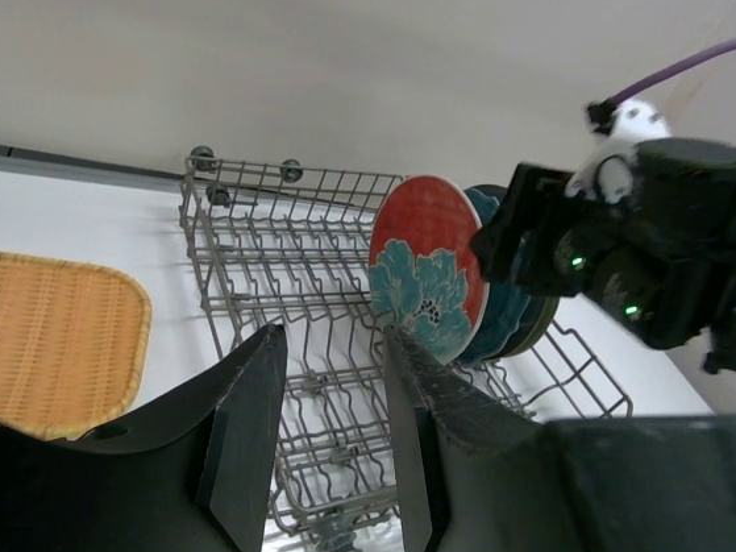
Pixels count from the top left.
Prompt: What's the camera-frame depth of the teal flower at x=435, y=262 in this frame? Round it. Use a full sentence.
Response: From where the picture was taken, the teal flower at x=435, y=262 is about 0.55 meters away.

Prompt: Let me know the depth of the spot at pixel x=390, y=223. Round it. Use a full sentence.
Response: The spot at pixel x=390, y=223 is at a depth of 0.62 meters.

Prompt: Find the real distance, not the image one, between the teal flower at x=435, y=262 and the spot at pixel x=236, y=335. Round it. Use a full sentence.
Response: The spot at pixel x=236, y=335 lies at a distance from the teal flower at x=435, y=262 of about 0.23 meters.

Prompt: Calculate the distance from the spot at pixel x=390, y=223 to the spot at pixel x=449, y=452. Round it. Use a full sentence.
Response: Measured in 3D, the distance from the spot at pixel x=390, y=223 to the spot at pixel x=449, y=452 is 0.57 meters.

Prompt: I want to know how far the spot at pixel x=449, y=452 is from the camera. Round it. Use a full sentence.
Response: In this image, the depth of the spot at pixel x=449, y=452 is roughly 0.05 meters.

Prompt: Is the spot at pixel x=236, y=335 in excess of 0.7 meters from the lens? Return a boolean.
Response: false

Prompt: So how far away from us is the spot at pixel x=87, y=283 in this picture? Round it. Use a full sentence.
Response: The spot at pixel x=87, y=283 lies at roughly 0.52 meters from the camera.

